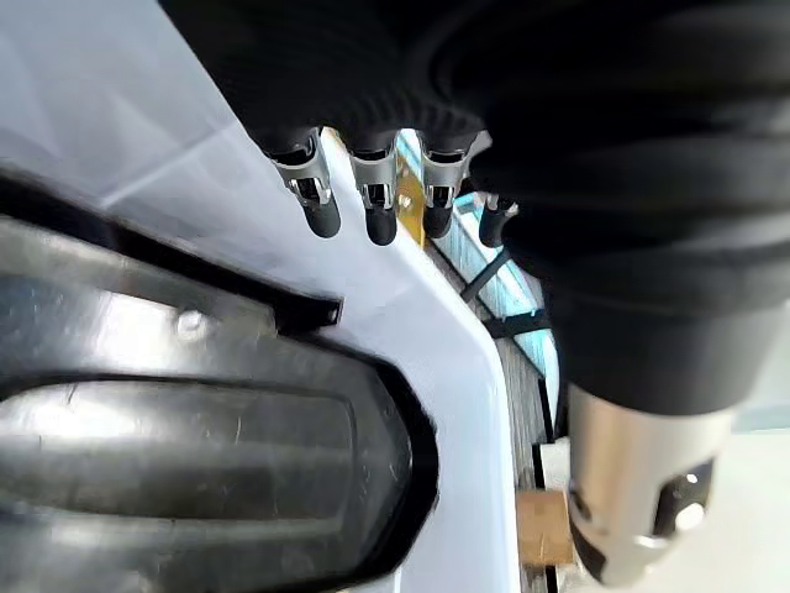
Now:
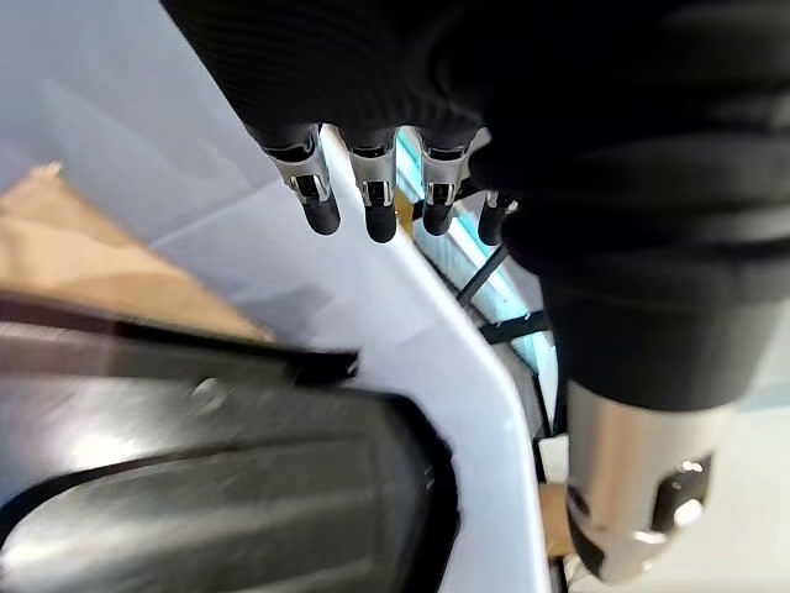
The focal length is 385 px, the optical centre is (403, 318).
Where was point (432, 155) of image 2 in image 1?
on the gripper
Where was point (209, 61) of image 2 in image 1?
on the gripper
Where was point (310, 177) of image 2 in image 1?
on the gripper
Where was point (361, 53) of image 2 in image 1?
on the gripper
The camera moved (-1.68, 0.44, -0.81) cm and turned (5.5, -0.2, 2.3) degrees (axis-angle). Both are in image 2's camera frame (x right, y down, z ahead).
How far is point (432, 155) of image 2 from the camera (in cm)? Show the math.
Match in image 1: it moves with the camera, so can't triangulate
Depth by eye ≈ 14.5 cm
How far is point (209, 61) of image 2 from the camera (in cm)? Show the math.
Match in image 1: it moves with the camera, so can't triangulate
Depth by eye ≈ 7.1 cm
